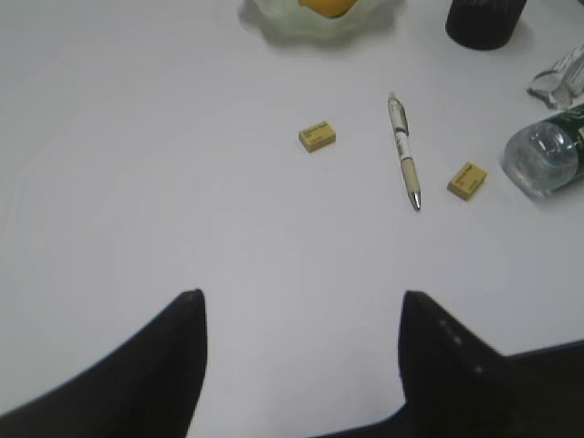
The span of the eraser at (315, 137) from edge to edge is 3.4 cm.
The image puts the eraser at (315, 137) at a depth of 44.1 cm.
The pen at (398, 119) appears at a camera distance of 45.6 cm.
